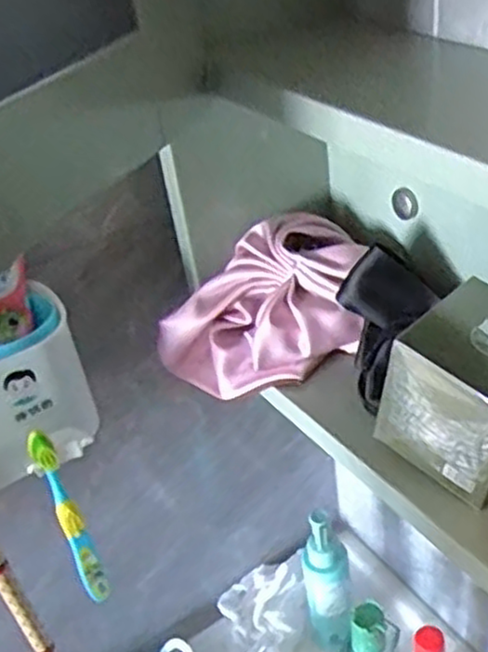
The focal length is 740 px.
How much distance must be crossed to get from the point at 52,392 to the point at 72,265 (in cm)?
9.4

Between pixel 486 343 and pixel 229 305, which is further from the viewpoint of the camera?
pixel 229 305

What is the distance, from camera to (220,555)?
0.687 metres

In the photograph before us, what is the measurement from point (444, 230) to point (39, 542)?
371 mm

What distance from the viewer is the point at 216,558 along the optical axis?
68.4 centimetres

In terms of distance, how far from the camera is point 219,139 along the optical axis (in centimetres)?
48.9

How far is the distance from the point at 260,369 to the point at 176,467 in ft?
0.609

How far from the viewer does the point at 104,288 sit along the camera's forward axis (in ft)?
1.655

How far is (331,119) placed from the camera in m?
0.340

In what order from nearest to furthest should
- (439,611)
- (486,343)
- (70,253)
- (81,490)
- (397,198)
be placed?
(486,343), (397,198), (70,253), (81,490), (439,611)

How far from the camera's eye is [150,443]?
579 millimetres

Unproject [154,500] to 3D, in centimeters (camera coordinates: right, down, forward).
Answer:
(-7.1, 14.3, 60.8)

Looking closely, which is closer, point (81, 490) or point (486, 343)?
point (486, 343)

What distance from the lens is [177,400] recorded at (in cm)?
57.1

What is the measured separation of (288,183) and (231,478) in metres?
0.257

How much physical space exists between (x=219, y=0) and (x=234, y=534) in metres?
0.457

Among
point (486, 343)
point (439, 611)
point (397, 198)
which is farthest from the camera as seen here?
point (439, 611)

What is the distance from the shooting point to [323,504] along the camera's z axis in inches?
28.88

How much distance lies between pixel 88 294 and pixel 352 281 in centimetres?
17.8

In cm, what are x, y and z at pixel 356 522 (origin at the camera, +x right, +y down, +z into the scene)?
(11.2, 19.5, 71.9)

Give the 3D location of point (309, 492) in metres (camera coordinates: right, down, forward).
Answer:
(0.065, 0.163, 0.715)

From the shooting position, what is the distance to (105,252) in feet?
1.613

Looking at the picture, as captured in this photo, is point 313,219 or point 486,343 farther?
point 313,219
